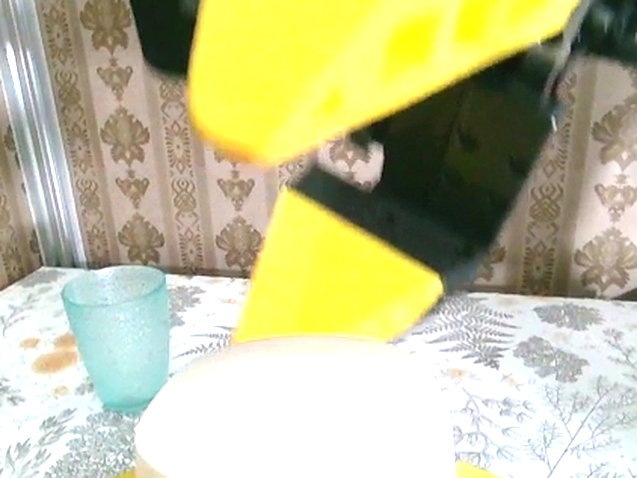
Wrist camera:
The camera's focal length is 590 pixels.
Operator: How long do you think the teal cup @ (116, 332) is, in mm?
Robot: 116
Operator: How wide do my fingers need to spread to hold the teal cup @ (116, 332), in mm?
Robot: 67
